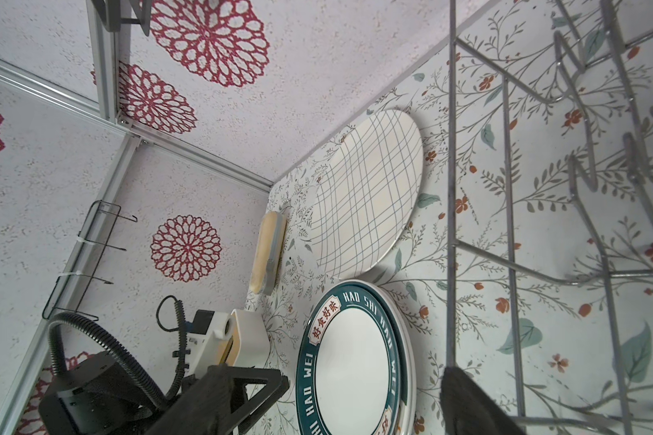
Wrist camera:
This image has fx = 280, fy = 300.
sideways move to the plate @ (x=365, y=197) ... 0.04m to the right
forward gap from fingertips along the approach axis to the plate @ (x=365, y=197) ... 0.35m
